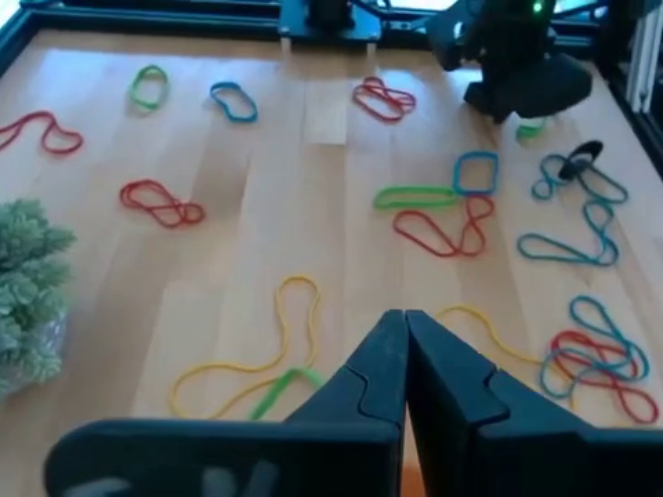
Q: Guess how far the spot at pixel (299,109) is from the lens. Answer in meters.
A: 0.49m
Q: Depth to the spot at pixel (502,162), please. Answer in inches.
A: 18in
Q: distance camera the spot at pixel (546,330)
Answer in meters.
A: 0.34m
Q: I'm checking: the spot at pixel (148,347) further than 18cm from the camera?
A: yep
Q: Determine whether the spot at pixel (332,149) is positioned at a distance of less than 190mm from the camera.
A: nope
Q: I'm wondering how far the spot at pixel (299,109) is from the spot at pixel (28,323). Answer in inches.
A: 13in
